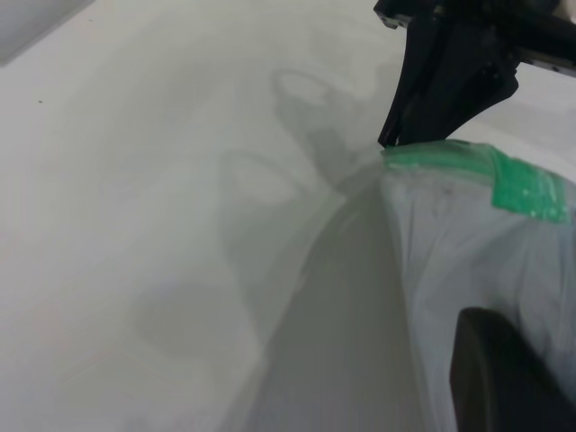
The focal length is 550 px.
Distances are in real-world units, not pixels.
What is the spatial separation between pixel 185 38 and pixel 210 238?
0.566ft

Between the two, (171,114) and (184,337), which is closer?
(184,337)

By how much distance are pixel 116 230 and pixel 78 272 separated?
3.1 cm

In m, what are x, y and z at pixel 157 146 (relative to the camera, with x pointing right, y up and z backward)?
(-0.083, 0.046, -0.335)

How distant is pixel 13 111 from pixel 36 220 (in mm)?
79

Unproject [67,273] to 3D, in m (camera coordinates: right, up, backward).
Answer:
(-0.107, -0.024, -0.263)

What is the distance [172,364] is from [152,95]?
0.19 metres

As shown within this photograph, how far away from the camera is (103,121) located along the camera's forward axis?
33.4 cm

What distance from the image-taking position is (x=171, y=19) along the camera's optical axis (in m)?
0.41

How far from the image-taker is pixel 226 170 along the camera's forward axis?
0.34m

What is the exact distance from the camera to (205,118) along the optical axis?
35.9 cm

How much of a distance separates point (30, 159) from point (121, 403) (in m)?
0.14

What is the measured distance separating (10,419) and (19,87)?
19.8 cm

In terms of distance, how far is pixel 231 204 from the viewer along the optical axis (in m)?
0.32

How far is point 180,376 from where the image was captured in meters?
0.25

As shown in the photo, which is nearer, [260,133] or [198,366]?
[198,366]

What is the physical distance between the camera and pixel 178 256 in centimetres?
29.0

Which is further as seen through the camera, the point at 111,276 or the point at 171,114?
the point at 171,114

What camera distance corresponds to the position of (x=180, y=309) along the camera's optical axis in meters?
0.27

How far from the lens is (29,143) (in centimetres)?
30.4

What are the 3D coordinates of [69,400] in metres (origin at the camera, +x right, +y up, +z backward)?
(-0.091, -0.072, -0.227)
